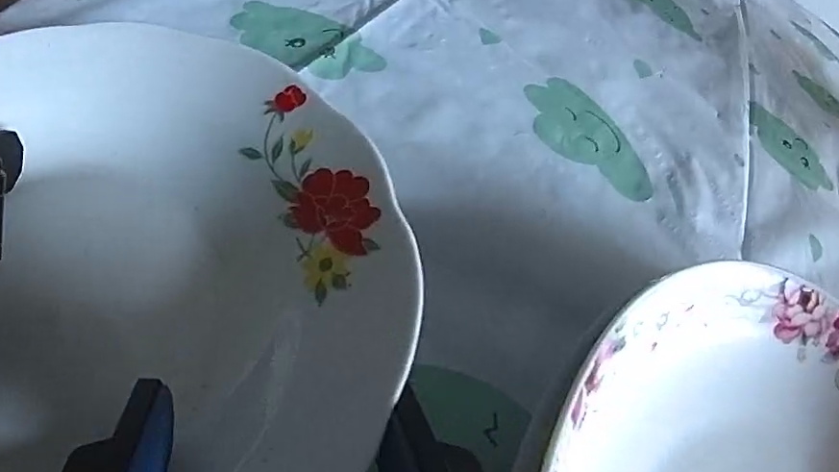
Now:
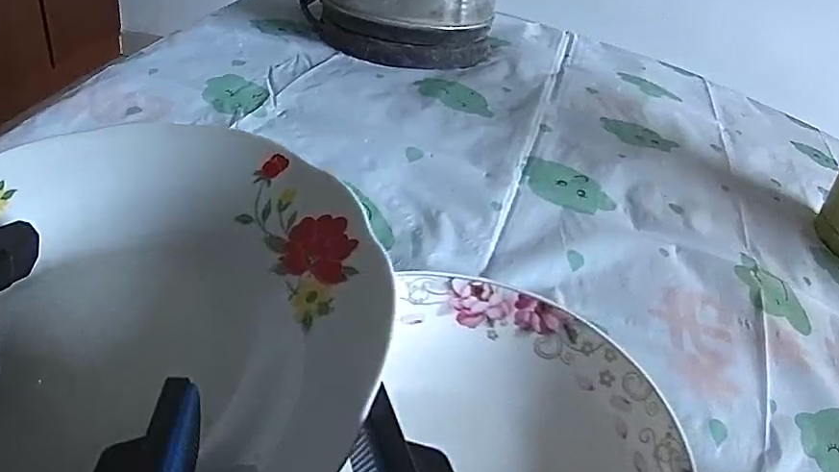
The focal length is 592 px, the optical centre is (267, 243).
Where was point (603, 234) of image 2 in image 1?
[829, 219]
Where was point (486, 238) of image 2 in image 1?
[738, 202]
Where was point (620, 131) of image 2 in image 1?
[812, 91]
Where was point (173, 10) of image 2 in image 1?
out of view
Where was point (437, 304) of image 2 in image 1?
[763, 308]
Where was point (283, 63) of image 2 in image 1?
out of view
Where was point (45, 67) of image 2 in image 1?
out of view
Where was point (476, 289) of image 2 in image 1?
[802, 296]
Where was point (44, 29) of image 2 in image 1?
out of view
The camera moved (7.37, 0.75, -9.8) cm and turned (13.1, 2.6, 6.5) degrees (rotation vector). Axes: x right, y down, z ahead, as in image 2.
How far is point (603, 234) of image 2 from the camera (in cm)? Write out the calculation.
Match in image 1: (829, 219)
Lens distortion: too large to triangulate
Estimated depth ≈ 30.1 cm
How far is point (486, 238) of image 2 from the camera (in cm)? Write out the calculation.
Match in image 1: (738, 202)
Lens distortion: too large to triangulate
Estimated depth ≈ 29.7 cm
